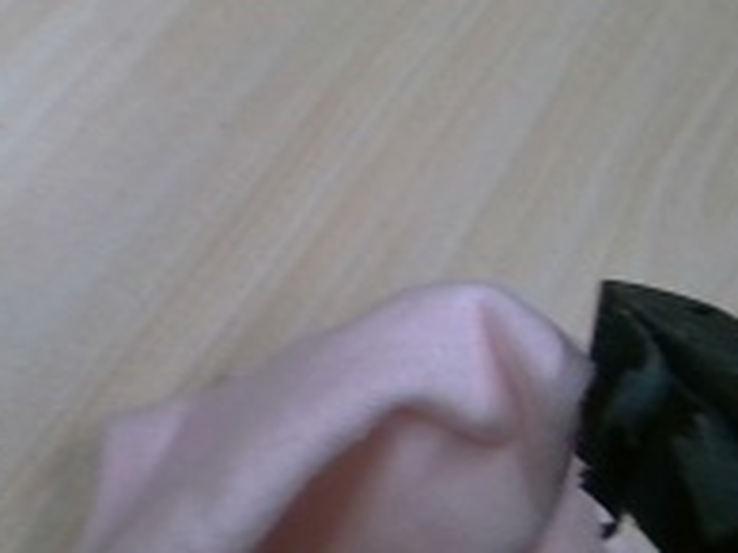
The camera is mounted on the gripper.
1. Tell me how far into the scene the spot at pixel (x=686, y=1) sits, measured from the camera.
(1) 44.0 cm
(2) 23.2 cm
(3) 83.4 cm
(4) 158.4 cm
2
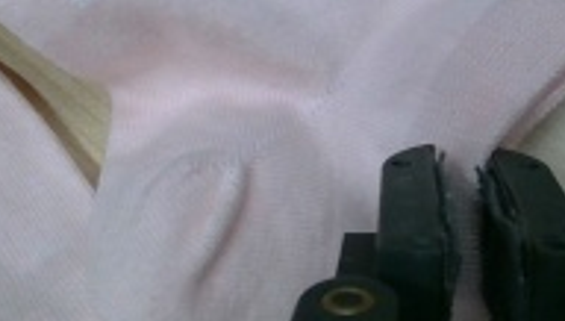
2. Tell me how far into the scene the spot at pixel (x=222, y=248) sits, measured from the camera.
(1) 6.0 cm
(2) 9.7 cm
(3) 15.4 cm
(4) 3.8 cm
2
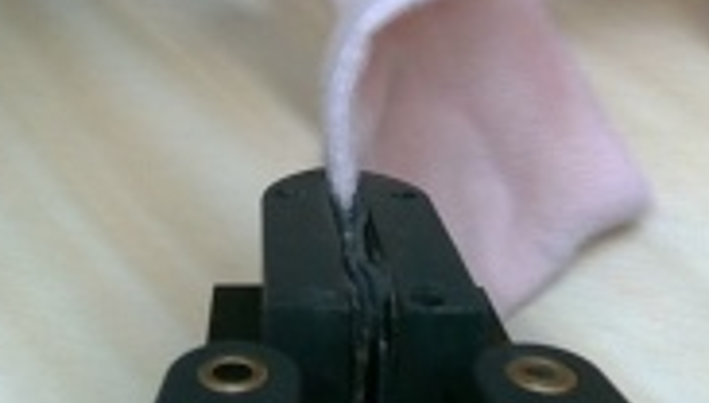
3. Tell me how far into the scene the spot at pixel (x=594, y=25) sits, measured from the camera.
(1) 28.6 cm
(2) 4.8 cm
(3) 15.8 cm
(4) 8.7 cm
3
